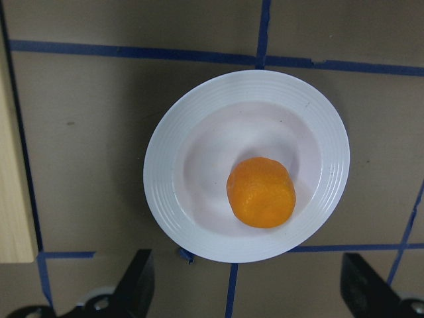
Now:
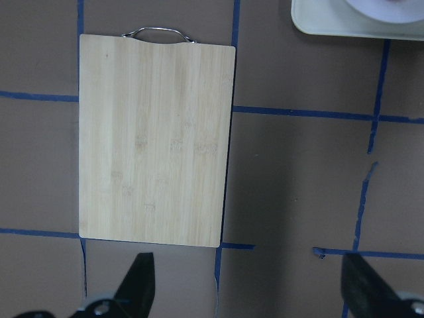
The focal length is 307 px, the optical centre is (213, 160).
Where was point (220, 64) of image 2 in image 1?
out of view
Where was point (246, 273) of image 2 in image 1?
[89, 287]
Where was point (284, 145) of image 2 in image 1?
[117, 107]
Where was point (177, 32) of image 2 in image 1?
out of view
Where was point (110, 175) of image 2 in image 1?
out of view
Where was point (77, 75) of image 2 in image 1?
out of view
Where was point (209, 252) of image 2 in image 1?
[28, 265]
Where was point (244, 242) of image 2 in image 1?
[79, 249]
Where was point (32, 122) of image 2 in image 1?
out of view
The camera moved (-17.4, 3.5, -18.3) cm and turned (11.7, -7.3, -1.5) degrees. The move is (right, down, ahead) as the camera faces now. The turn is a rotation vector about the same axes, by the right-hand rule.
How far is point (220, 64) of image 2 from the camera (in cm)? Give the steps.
In image 1: out of view, so can't triangulate
Estimated depth ≈ 48.4 cm
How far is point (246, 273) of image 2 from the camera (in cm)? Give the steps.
In image 1: (89, 287)
Lens distortion: small
With the camera's turn undone = (89, 287) rotated by (-11.7, 7.3, 1.5) degrees = (117, 357)
Parallax in x = 117 − 246 = -129 px
Pixels from centre = 117 − 213 = -96 px
Depth = (focal length × move right − pixels from centre × move ahead) / parallax = (307 × (-17.4) − (-96) × (-18.3)) / (-129) = (-5341.8 − 1756.8) / (-129) = -7098.6 / (-129) = 55.0 cm
